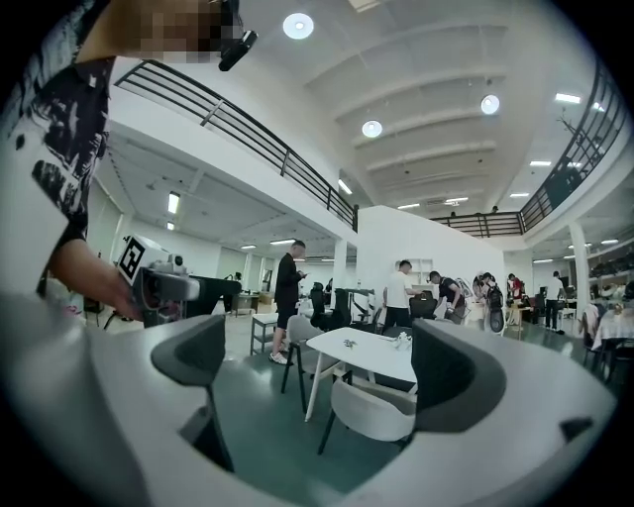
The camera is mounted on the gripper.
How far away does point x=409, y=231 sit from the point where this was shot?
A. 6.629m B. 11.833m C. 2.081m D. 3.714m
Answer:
D. 3.714m
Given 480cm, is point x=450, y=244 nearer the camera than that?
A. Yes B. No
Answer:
A. Yes
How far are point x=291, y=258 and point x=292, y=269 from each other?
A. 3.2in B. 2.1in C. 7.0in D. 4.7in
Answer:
C. 7.0in
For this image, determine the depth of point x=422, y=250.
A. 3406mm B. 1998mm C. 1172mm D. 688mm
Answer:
A. 3406mm
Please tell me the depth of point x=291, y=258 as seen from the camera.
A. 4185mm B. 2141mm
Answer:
B. 2141mm
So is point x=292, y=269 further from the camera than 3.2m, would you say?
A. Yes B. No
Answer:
B. No
